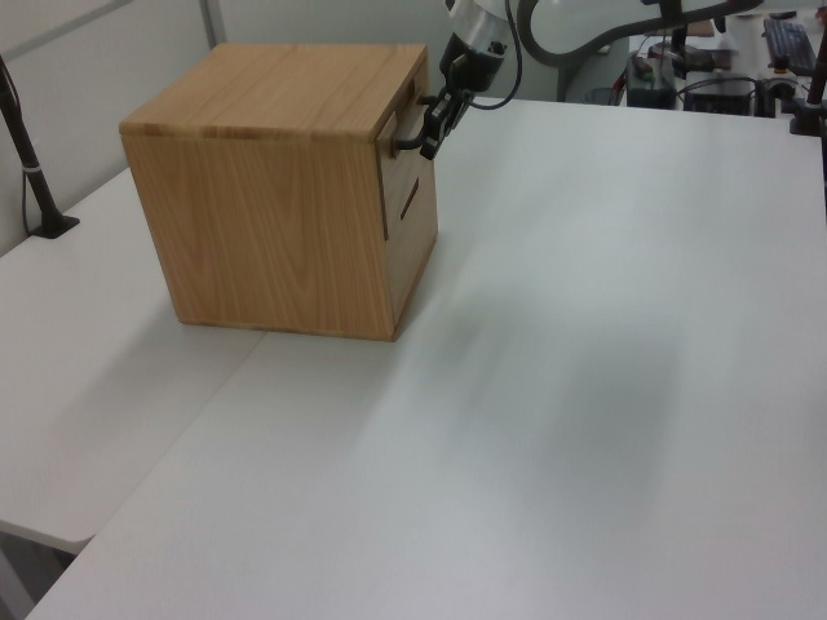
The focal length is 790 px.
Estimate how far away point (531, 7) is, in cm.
85.7
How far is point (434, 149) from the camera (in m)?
1.114
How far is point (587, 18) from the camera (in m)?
0.839
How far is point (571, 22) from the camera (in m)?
0.842
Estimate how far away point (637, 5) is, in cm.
82.7
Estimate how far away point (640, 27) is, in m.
0.839
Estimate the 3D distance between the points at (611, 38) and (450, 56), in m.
0.234
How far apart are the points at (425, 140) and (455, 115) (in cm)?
6.2
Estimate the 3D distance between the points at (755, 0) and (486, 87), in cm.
34.1
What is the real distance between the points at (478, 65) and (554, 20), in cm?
17.1
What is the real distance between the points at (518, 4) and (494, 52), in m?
0.064
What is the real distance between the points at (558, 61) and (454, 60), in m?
0.174
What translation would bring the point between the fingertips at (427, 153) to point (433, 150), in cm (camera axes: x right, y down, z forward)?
0.9, -0.1, -1.6
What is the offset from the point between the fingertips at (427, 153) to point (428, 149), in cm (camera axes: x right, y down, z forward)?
0.1, -0.1, -2.1
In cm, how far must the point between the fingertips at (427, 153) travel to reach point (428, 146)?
2.4
